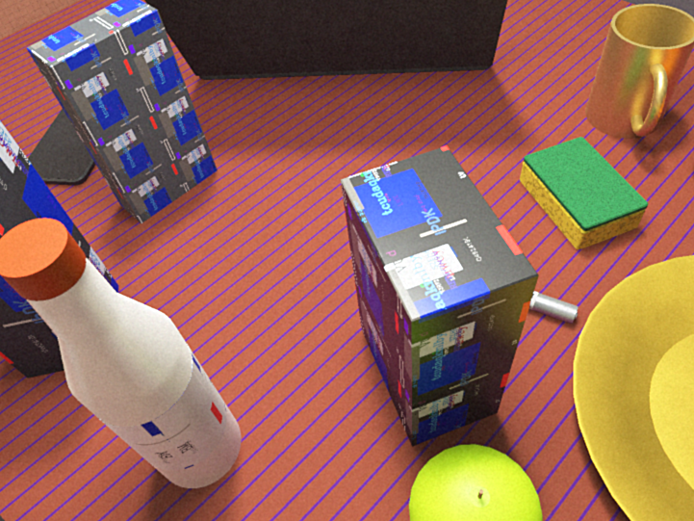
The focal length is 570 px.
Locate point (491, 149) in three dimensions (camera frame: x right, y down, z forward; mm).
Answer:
(143, -110, 567)

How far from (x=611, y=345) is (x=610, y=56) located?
0.27 metres

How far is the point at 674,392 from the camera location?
400 mm

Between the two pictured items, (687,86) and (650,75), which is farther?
(687,86)

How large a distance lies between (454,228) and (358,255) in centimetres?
7.5

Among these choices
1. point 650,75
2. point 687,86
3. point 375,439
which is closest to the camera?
point 375,439

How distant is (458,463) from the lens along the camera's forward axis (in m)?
0.33

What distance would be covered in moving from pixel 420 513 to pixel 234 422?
14.8cm

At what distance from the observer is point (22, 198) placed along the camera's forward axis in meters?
0.37

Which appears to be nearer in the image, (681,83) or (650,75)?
(650,75)

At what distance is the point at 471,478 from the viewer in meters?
0.32

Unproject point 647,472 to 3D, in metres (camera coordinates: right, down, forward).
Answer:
(0.191, 0.134, 0.364)

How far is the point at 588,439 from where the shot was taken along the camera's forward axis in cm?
36.7

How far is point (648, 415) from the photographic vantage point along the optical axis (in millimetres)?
391

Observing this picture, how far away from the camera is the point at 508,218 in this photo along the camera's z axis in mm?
512

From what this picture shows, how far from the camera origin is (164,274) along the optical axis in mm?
510

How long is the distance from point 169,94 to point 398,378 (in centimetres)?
31.7

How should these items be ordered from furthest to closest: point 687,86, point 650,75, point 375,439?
point 687,86, point 650,75, point 375,439

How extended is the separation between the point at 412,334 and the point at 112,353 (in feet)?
0.47

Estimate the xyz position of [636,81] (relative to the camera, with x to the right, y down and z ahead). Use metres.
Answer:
(0.259, -0.160, 0.510)

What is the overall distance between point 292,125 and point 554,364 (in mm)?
364

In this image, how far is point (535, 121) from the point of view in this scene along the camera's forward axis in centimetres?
58.5
